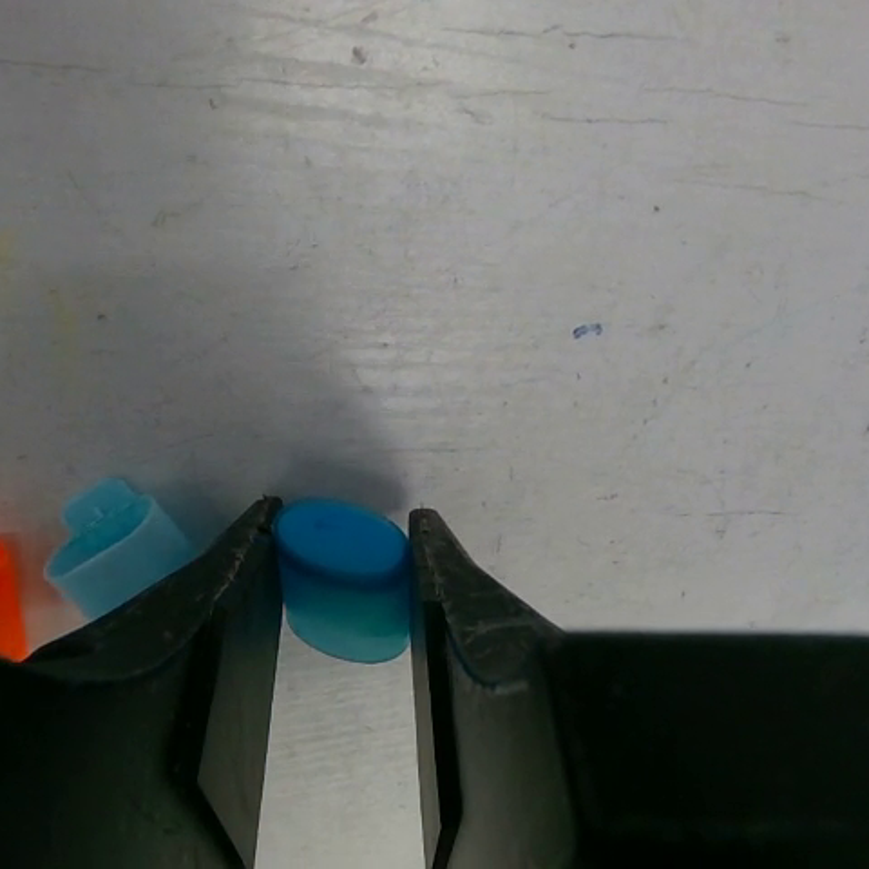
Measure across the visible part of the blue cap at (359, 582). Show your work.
Actual size ≈ 1.8 cm
Edge pixels: (281, 582), (410, 582)
Apparent size = 410 - 281 = 129 px
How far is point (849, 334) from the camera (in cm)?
17.0
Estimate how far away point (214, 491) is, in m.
0.14
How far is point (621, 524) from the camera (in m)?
0.18
